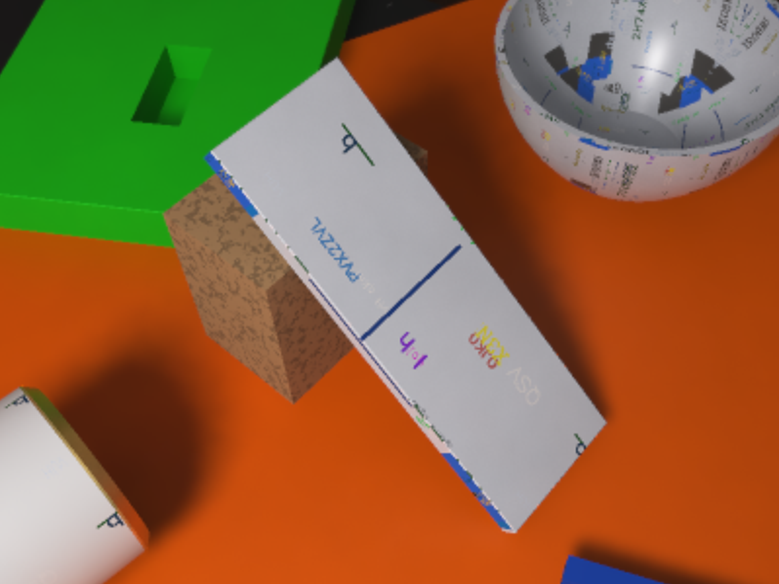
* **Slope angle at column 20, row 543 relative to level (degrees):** 43
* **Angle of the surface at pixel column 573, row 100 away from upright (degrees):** 44
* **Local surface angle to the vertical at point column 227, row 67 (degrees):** 90
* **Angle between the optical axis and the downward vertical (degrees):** 36
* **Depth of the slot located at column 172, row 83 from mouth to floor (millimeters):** 22
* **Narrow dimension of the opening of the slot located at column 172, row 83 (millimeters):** 25
